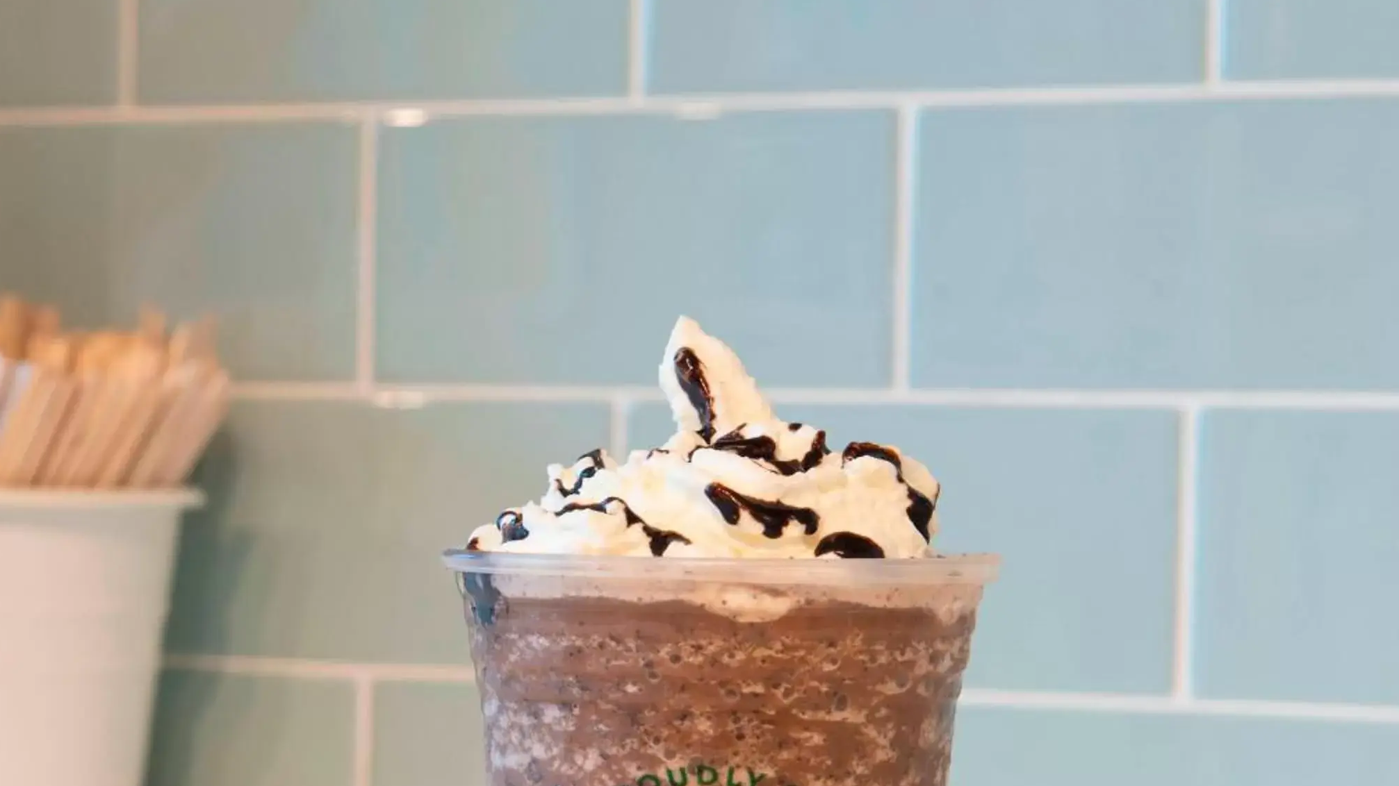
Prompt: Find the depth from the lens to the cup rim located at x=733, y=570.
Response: 27.1in

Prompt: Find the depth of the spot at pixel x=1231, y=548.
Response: 37.4in

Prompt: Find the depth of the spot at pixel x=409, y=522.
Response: 39.9in

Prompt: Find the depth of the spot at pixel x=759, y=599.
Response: 27.1in

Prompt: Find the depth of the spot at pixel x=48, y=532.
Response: 37.7in

